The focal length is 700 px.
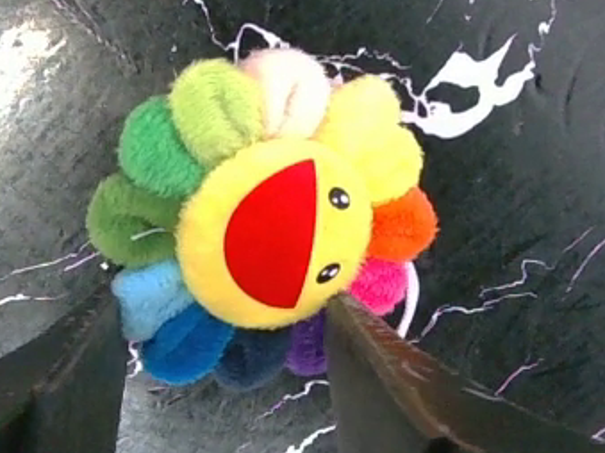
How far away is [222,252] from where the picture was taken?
12.9 centimetres

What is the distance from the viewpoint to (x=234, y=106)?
0.416ft

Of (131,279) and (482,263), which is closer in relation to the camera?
(131,279)

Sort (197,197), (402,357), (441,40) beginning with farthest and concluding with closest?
(441,40) → (197,197) → (402,357)

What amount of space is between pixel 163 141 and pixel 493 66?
7.3cm

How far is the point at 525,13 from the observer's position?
0.150 metres

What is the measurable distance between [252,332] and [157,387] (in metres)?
0.030

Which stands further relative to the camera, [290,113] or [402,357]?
[290,113]

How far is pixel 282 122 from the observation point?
130 millimetres

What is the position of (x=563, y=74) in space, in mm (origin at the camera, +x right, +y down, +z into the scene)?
(56, -33, 154)

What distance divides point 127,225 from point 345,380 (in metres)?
0.051

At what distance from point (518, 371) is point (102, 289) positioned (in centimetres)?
10.0

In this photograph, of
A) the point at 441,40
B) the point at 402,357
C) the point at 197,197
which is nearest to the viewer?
the point at 402,357

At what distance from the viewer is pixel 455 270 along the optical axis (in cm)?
16.1

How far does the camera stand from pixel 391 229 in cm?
13.8

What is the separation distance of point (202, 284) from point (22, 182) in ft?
0.147

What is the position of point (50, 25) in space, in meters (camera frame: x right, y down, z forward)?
(-0.050, -0.040, 0.134)

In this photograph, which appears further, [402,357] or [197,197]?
[197,197]

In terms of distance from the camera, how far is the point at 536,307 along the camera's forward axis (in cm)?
16.7

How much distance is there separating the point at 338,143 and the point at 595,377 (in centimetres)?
9.3

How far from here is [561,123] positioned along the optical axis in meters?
0.157

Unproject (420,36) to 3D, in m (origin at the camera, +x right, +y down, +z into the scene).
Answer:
(0.024, -0.040, 0.147)

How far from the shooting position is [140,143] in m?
0.128
